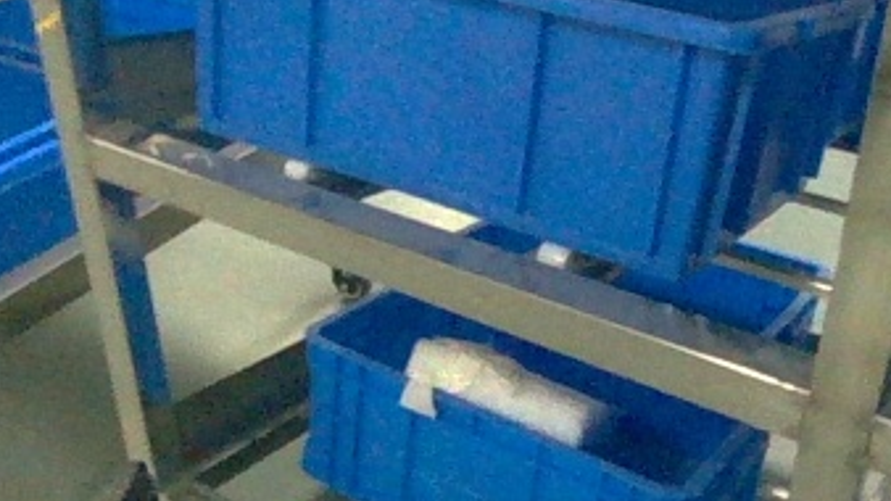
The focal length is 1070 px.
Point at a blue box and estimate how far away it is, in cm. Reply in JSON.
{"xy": [618, 104], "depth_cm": 67.7}
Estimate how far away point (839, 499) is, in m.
0.633
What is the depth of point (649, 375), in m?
0.666
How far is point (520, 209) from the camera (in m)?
0.739
